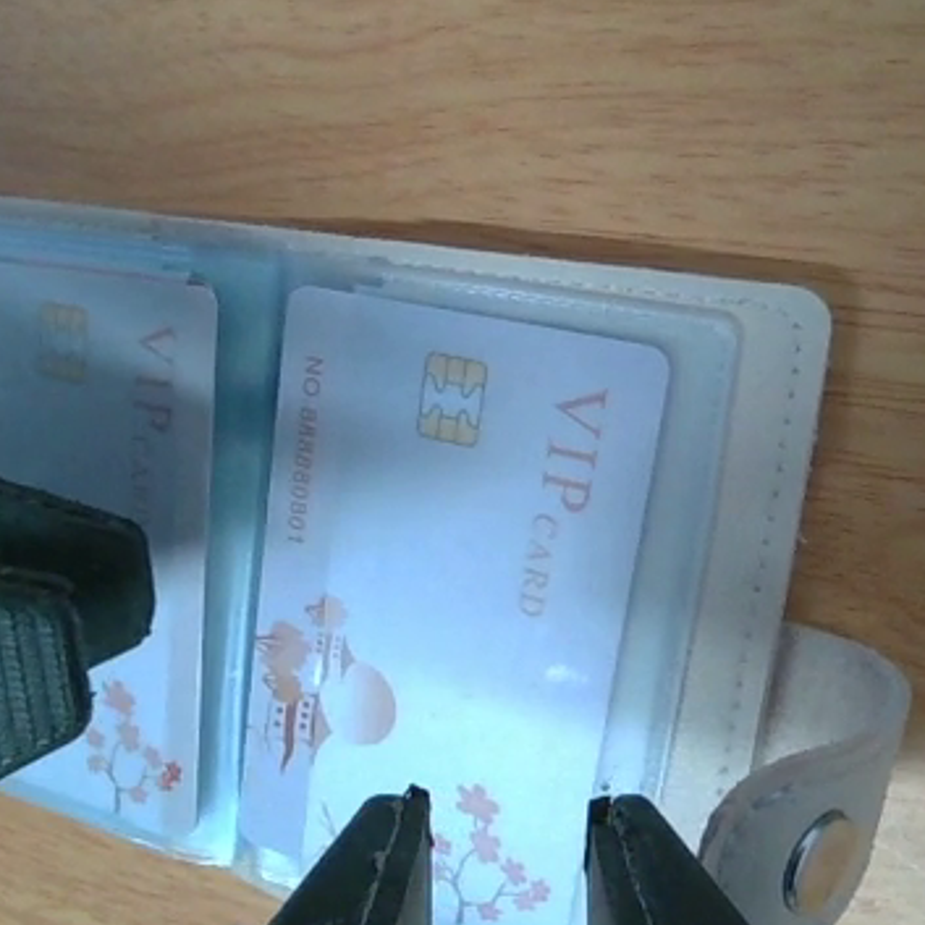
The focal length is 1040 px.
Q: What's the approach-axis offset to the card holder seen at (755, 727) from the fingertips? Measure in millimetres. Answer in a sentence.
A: The axial distance from the jaws to the card holder seen at (755, 727) is 29 millimetres.
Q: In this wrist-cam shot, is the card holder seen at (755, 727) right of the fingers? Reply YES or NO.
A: YES
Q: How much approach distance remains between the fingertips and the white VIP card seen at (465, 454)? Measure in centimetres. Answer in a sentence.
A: Counting only the direction the gripper points, the white VIP card seen at (465, 454) is ahead of the jaw tips by 5 centimetres.
